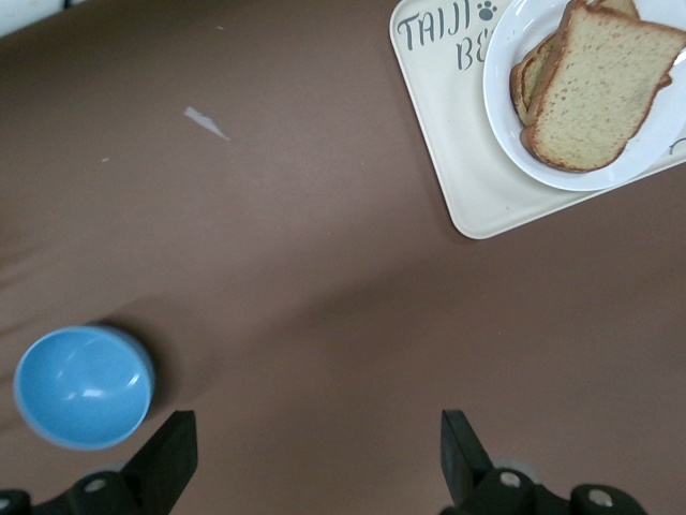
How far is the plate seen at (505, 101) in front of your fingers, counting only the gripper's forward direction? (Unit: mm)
307 millimetres
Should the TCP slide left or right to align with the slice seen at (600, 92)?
right
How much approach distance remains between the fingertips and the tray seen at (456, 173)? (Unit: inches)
12.2 inches
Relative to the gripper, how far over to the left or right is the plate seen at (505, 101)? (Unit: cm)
right 18.3 centimetres
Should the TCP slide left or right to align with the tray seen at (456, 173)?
right
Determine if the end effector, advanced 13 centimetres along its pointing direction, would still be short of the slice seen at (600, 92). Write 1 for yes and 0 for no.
1
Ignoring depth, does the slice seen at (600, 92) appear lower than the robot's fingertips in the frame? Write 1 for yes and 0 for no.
0
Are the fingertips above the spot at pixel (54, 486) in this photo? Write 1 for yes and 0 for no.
1
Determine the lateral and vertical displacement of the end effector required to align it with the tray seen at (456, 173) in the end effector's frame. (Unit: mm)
right 132 millimetres; up 134 millimetres
